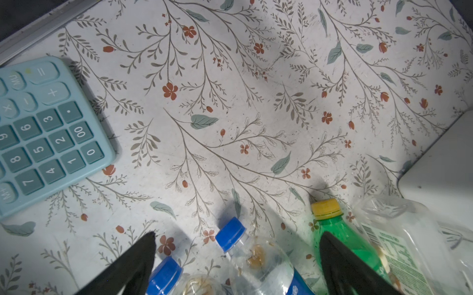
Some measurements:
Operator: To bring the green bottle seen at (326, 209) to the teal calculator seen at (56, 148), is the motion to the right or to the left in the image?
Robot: left
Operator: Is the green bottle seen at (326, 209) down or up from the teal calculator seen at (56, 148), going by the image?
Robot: down
